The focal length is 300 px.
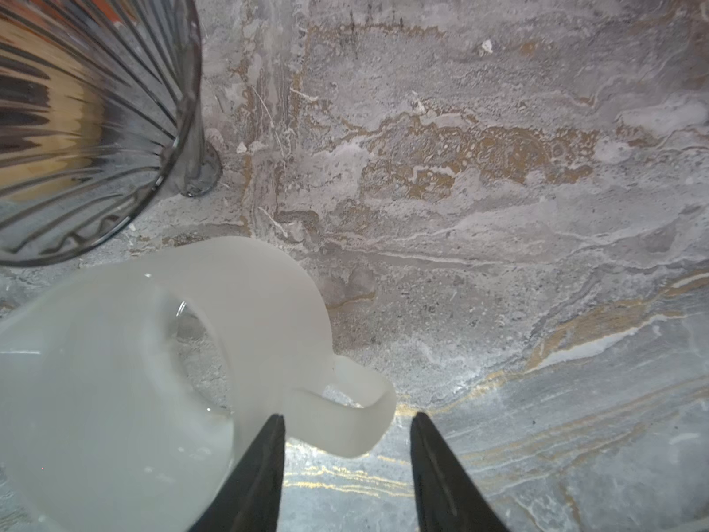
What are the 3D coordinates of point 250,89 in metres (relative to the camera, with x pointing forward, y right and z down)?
(0.167, -0.060, -0.095)

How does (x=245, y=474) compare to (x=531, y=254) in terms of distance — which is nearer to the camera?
(x=245, y=474)

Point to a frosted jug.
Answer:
(103, 368)

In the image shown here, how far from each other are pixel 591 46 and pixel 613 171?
6.1 cm

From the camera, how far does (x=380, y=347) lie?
6.36 inches

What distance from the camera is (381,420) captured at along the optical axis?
15.9 cm

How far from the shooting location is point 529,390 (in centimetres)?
15.6

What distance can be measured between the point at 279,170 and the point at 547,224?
5.72 inches

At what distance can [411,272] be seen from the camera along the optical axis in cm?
16.0

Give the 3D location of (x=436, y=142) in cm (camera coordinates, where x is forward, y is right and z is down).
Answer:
(15.9, 4.4, -6.2)

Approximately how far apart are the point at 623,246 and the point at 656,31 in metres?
0.10

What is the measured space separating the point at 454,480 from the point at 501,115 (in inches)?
6.25

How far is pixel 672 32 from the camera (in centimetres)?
15.1

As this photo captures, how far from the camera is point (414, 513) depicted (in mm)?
160

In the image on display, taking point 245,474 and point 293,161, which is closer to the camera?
point 245,474

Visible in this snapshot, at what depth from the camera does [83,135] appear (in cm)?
15.4

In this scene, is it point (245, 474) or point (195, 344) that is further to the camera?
point (195, 344)

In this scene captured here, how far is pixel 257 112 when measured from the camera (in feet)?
0.55
